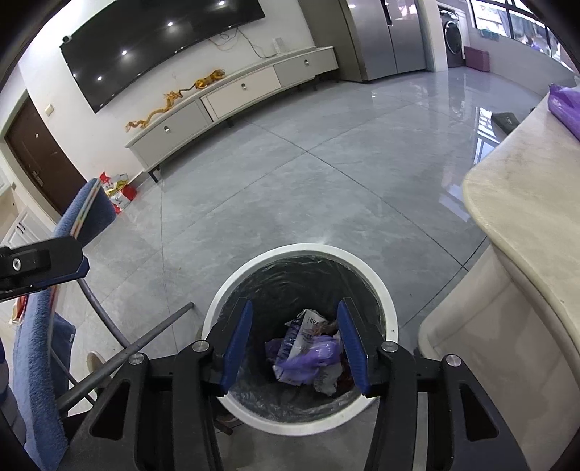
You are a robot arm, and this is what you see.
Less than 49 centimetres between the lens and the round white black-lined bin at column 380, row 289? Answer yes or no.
Yes.
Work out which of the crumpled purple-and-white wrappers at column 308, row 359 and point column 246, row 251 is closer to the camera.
crumpled purple-and-white wrappers at column 308, row 359
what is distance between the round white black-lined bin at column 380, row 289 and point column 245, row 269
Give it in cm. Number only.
18.2
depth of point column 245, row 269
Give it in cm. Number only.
31.1
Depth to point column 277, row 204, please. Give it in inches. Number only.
31.0
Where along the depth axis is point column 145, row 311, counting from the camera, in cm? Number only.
70.0
